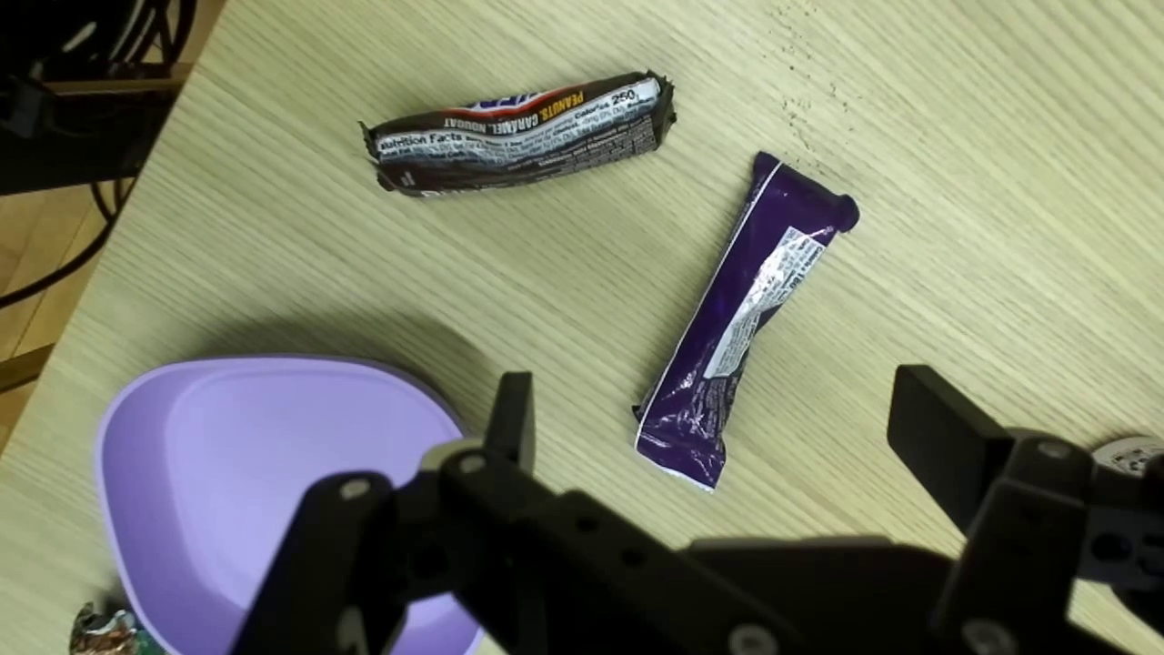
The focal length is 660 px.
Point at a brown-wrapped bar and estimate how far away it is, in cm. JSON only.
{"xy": [518, 136], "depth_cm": 26.6}
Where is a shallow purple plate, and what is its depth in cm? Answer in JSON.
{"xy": [264, 474], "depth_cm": 34.0}
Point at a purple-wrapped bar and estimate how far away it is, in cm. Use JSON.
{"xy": [727, 337], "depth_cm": 27.6}
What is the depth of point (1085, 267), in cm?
28.5
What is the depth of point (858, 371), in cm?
30.5
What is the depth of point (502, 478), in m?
0.108
